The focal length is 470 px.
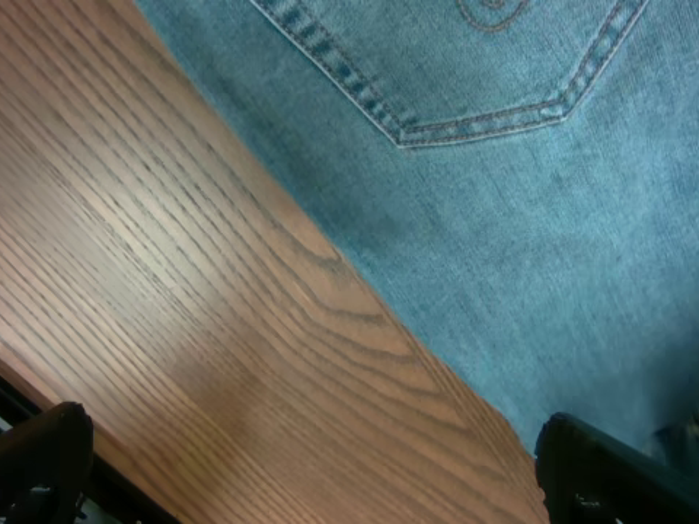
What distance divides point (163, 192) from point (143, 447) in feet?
0.555

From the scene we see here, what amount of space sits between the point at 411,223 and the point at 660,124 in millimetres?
108

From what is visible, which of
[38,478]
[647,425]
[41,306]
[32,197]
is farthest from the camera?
[647,425]

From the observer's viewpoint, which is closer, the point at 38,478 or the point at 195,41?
the point at 38,478

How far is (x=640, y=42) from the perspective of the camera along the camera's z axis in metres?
0.187

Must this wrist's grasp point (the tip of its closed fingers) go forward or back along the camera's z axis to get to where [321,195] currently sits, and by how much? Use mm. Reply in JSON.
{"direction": "forward", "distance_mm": 119}

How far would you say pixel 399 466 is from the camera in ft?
0.954

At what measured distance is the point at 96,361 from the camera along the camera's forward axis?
25.5 centimetres

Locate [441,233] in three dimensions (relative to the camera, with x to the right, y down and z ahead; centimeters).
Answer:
(4.2, -1.3, 22.2)

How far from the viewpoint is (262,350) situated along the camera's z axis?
25.2 cm

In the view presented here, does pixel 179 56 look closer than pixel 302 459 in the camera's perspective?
Yes

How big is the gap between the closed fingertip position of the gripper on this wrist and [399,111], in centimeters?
14.3

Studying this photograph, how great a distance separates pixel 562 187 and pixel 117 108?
19.5 cm

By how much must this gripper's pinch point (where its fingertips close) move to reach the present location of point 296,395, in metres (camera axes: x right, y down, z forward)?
(-0.023, 0.041, 0.171)

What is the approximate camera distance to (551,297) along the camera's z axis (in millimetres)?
234

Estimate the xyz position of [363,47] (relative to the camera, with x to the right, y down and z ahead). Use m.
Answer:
(0.005, -0.084, 0.186)

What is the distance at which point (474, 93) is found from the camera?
19.5cm

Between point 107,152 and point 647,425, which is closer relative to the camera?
point 107,152

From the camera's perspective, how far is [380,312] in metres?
0.241

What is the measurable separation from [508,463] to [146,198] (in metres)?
0.254

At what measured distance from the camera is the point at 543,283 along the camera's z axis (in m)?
0.231

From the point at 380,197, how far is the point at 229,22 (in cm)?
9.4

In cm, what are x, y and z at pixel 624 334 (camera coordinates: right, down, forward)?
(13.6, 3.6, 24.3)

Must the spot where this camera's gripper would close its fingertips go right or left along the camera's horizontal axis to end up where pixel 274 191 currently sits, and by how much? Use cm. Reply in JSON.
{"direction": "left", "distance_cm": 2.7}

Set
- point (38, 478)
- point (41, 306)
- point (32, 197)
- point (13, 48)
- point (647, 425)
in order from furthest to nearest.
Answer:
1. point (647, 425)
2. point (41, 306)
3. point (32, 197)
4. point (13, 48)
5. point (38, 478)

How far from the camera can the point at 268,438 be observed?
0.281m

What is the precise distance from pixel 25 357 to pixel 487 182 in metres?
0.262
